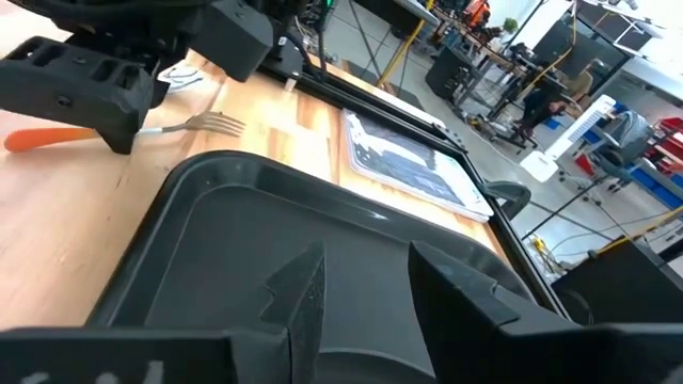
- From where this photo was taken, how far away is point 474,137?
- That's 4.19 m.
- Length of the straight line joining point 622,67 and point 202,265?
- About 5.90 m, straight-line.
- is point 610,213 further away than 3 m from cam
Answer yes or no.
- Yes.
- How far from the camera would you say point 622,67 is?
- Roughly 4.44 m from the viewpoint.
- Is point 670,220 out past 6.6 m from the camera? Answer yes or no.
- No.
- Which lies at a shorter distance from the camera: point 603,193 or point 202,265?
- Looks like point 202,265.
